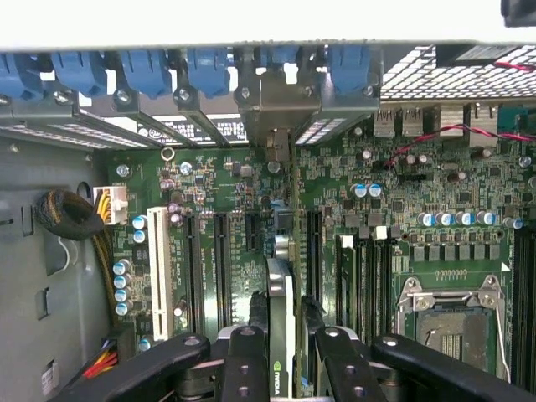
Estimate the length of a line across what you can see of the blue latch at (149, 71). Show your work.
Physical size ≈ 1.2 cm
Opposite edges: (125, 77), (167, 68)
Apparent size = √((167 − 125)² + (77 − 68)²) = 43 px
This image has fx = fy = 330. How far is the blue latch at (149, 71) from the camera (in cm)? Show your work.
Depth = focal length × physical size / apparent size = 330 × 1.2 / 43 = 9.2 cm
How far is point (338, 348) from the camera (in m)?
0.094
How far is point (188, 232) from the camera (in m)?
0.218
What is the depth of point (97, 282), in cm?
21.2
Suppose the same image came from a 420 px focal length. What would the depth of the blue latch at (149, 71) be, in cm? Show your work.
Depth = focal length × physical size / apparent size = 420 × 1.2 / 43 = 11.7 cm
